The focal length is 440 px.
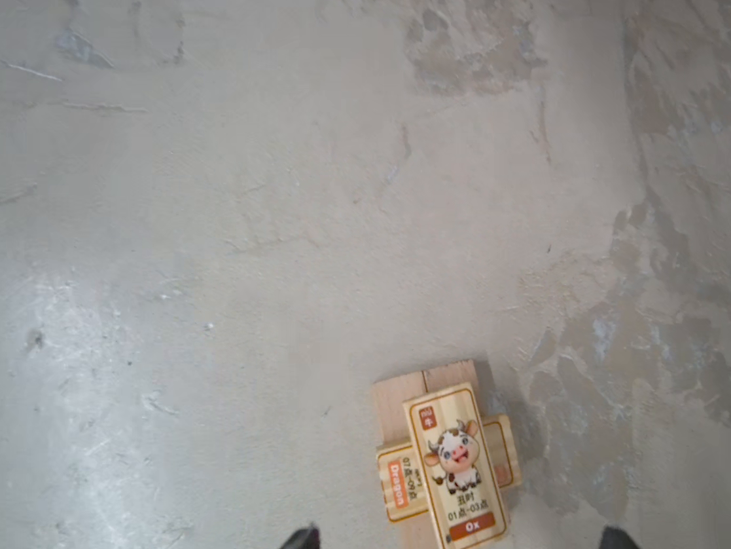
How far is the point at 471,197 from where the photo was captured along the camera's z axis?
0.776 ft

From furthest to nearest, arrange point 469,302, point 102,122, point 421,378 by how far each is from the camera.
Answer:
1. point 102,122
2. point 469,302
3. point 421,378

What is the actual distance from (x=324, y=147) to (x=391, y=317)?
3.53 inches

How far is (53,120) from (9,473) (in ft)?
0.489

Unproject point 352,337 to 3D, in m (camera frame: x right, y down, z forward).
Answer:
(-0.005, 0.029, 0.223)

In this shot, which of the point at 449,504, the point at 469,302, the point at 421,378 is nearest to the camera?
the point at 449,504

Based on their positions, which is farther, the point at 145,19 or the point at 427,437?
the point at 145,19

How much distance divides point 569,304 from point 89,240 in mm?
234

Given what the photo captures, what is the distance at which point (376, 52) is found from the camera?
0.255 m

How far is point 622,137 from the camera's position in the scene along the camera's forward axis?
9.51 inches

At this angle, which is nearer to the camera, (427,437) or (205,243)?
(427,437)

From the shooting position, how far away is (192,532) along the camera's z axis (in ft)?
0.684

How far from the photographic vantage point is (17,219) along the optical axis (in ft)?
0.786

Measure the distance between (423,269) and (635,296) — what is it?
0.393 feet

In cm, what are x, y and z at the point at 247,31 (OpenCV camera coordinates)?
(-5.7, -11.7, 25.8)

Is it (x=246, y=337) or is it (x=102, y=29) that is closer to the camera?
(x=246, y=337)

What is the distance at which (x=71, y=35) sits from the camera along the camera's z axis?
0.259 meters

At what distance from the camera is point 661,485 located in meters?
0.201

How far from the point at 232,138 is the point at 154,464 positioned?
14.8 centimetres

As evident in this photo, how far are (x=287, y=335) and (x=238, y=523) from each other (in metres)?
0.081

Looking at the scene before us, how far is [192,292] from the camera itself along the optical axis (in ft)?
0.755

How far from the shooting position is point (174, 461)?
0.215 meters

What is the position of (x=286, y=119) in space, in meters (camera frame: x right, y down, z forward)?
(-0.037, -0.074, 0.248)
